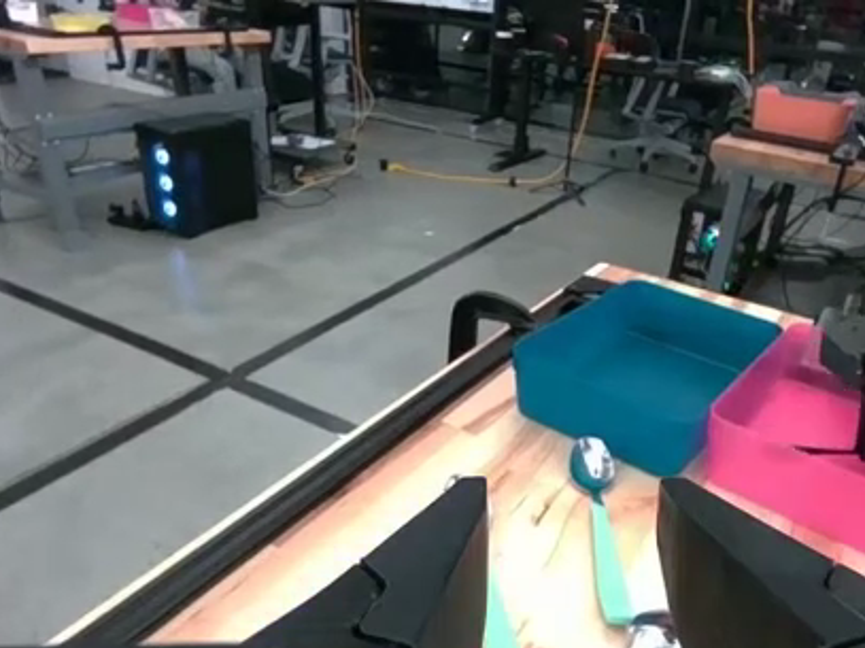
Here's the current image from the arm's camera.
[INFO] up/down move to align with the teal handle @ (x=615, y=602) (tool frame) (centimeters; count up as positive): -23
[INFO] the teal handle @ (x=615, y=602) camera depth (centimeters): 46
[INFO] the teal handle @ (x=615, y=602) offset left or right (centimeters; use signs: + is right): 6
